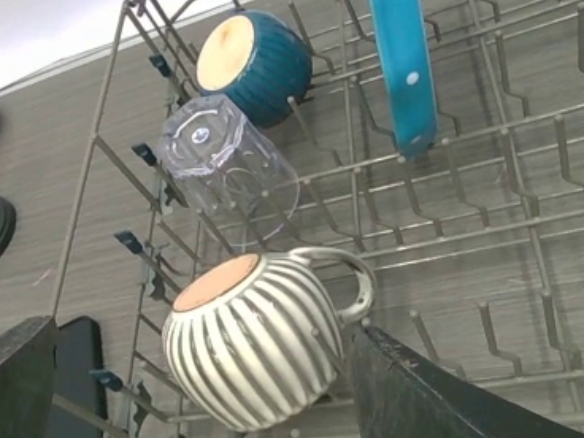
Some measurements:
**Question:** If this photo were printed and then turned round through a half circle, which side would the dish rack seen at 543,253 be on, right or left?
**Answer:** left

**Question:** Which vertical edge of the frame is the closest one to the dish rack seen at 543,253, right or left?
**Answer:** right

